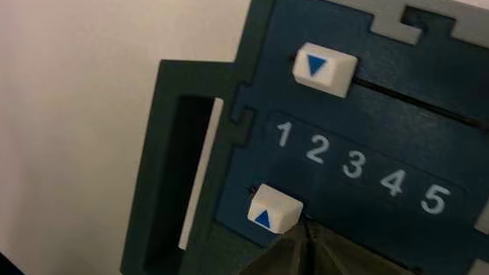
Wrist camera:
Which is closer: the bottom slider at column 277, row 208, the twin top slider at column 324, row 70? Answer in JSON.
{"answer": "twin top slider"}
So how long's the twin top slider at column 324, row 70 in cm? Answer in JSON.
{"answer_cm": 1.9}
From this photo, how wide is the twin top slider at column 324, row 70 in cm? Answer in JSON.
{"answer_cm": 1.3}
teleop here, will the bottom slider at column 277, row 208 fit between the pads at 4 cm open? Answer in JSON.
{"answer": true}
